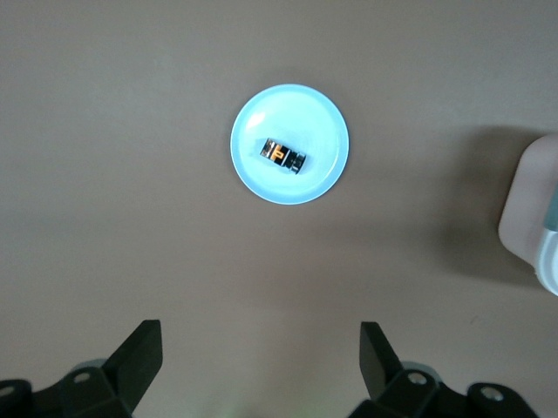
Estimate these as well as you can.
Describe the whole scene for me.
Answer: A small, round light blue plate sits on a plain greyish surface, with a small dark cylinder with orange markings, which looks like a battery, lying on it. Two black gripper fingers reach in from the bottom corners, spread apart. At the right edge, a pale rounded object with a light blue part is partly in view and has a dark shadow beside it.
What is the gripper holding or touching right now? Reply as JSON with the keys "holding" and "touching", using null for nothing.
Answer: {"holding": null, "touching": null}
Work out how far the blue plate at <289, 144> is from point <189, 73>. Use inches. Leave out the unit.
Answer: 7.6
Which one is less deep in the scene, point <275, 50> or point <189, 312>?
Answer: point <275, 50>
